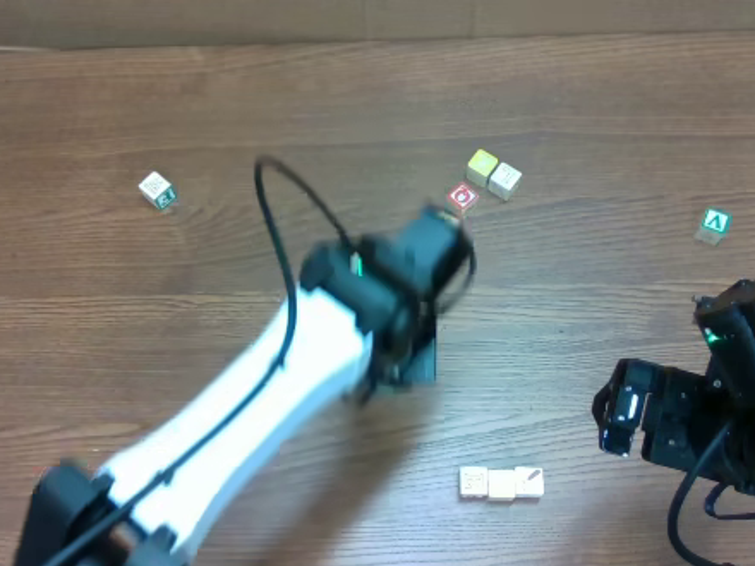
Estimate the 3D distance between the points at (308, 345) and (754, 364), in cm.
25.9
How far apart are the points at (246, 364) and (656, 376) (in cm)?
27.6
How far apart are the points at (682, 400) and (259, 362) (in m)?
0.28
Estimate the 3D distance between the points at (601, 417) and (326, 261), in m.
0.24
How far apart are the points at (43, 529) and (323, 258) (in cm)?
23.7
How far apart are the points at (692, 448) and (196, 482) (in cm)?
31.9
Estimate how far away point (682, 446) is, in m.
0.52
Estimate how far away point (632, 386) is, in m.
0.54
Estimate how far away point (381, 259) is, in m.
0.60
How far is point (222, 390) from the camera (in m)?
0.47
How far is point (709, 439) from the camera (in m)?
0.50
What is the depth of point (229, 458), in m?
0.45
